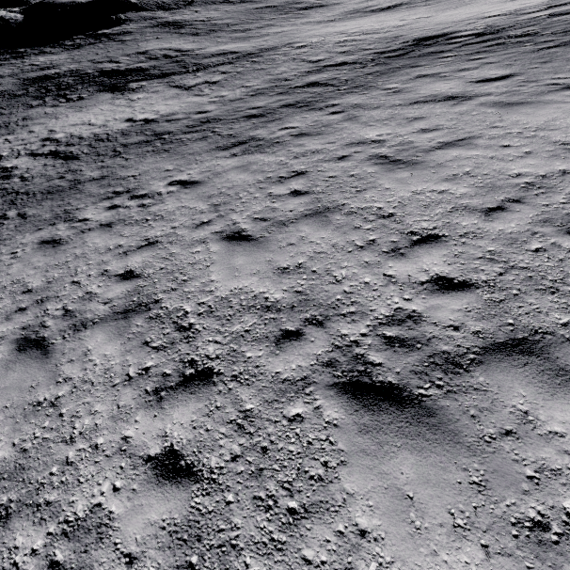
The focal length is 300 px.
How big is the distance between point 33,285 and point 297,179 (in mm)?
6593

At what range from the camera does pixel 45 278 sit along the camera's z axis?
6.89 metres

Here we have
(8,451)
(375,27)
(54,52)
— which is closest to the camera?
(8,451)

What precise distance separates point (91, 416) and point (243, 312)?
2385mm

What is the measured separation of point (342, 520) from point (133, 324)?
4.17 metres

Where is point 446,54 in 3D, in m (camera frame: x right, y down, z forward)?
(7.30, -10.44, 13.39)

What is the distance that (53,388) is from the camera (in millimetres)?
4483

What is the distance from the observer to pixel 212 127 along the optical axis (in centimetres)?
1287

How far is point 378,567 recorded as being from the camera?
237 centimetres

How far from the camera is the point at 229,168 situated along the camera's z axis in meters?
9.24

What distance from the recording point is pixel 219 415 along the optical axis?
141 inches

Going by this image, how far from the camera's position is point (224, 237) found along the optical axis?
21.1 feet

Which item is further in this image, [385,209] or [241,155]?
[241,155]

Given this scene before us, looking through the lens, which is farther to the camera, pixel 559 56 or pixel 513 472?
pixel 559 56

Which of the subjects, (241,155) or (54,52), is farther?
(54,52)

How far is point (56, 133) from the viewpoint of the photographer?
17.1m

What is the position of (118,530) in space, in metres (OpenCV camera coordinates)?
(-1.63, 2.40, 2.98)

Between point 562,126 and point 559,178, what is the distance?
239 cm

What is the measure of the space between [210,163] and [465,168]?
750 cm

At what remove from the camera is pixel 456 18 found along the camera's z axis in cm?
1927

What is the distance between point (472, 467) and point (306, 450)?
1.52m

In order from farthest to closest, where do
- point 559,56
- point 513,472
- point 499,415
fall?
point 559,56, point 499,415, point 513,472

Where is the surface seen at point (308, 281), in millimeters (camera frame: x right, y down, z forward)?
(377, -57, 4866)
